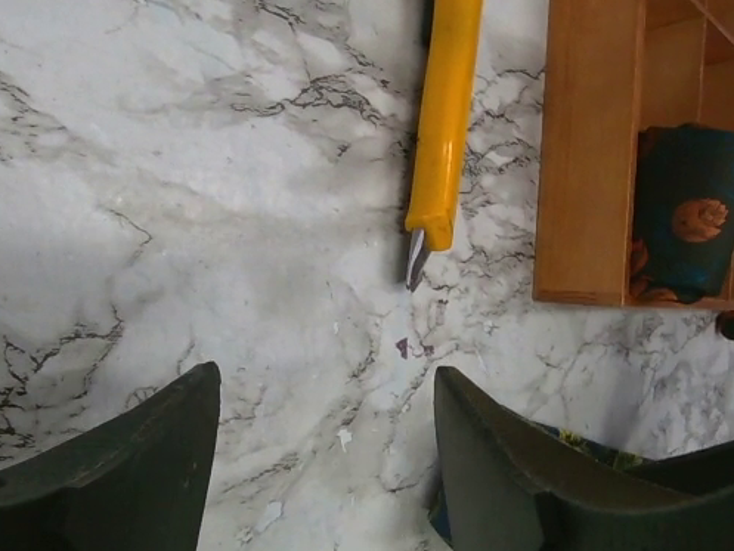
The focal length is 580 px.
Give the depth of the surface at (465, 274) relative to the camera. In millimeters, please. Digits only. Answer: 275
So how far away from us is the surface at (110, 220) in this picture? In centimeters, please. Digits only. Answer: 16.2
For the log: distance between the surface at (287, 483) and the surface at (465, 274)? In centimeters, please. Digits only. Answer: 12.7
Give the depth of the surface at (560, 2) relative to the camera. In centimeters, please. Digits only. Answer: 31.5
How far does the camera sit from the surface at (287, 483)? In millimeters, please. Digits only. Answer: 206
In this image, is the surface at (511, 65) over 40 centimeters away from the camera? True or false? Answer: False
